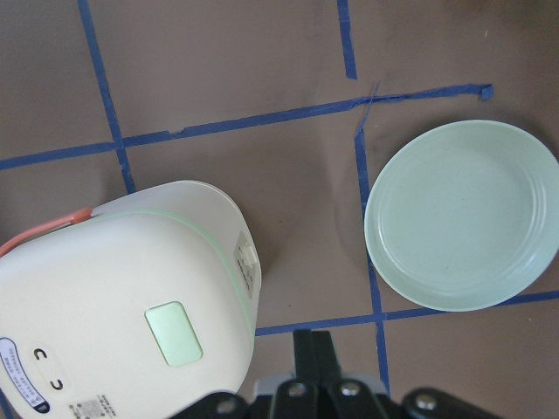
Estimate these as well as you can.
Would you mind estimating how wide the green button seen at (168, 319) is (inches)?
Close to 1.0 inches.

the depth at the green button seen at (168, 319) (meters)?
It's about 0.260 meters away.

